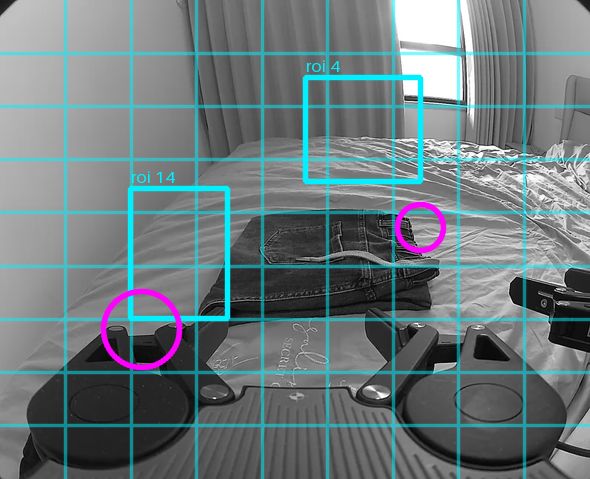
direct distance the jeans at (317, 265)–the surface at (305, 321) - 0.08 metres
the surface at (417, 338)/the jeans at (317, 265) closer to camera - the surface at (417, 338)
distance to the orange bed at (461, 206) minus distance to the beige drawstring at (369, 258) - 0.22 metres
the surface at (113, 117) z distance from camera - 0.92 metres
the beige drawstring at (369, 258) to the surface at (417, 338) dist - 0.30 metres
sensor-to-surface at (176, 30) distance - 1.28 metres
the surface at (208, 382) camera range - 0.06 metres
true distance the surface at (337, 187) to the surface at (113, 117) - 1.02 metres
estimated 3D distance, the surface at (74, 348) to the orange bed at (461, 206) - 0.87 metres
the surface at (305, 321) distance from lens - 0.36 metres
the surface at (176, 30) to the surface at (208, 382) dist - 2.06 metres
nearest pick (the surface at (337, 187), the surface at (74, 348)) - the surface at (74, 348)
